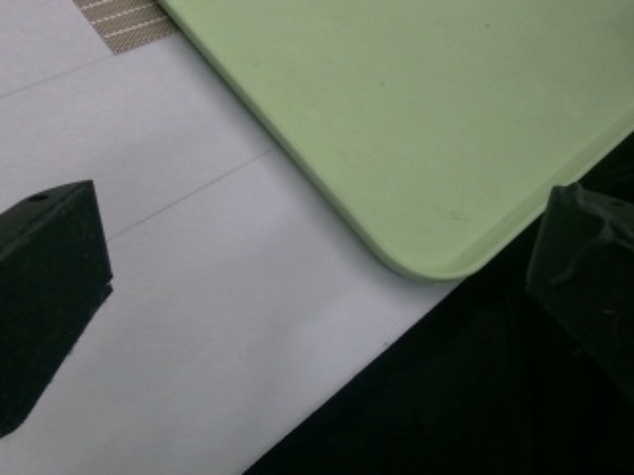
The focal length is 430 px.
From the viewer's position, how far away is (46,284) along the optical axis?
68mm

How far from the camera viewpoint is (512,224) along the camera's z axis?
219mm

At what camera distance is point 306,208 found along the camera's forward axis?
0.672 ft

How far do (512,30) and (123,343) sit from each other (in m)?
0.30

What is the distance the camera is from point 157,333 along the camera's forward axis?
6.43 inches

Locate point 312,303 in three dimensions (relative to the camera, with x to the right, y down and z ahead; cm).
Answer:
(-0.2, 2.8, 18.5)

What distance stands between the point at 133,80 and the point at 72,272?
0.560 feet

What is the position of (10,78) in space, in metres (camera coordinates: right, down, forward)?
(-0.147, -0.077, 0.195)

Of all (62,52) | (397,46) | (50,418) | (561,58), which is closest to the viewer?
(50,418)

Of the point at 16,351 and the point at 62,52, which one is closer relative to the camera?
the point at 16,351

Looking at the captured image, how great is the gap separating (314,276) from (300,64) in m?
0.12

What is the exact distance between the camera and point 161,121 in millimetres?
206

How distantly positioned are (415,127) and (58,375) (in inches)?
8.00

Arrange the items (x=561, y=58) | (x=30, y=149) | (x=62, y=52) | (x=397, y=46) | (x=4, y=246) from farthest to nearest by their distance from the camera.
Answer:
(x=561, y=58)
(x=397, y=46)
(x=62, y=52)
(x=30, y=149)
(x=4, y=246)

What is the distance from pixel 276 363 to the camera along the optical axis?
17.0 centimetres

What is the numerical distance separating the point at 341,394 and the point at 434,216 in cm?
9.7

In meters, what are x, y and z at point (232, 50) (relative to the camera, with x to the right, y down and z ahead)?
(-0.046, -0.102, 0.230)

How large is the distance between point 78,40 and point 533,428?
12.19 inches

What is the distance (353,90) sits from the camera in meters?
0.24

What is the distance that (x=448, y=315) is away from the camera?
0.692ft

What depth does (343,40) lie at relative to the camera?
0.829 ft

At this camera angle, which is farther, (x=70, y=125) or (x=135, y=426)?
(x=70, y=125)
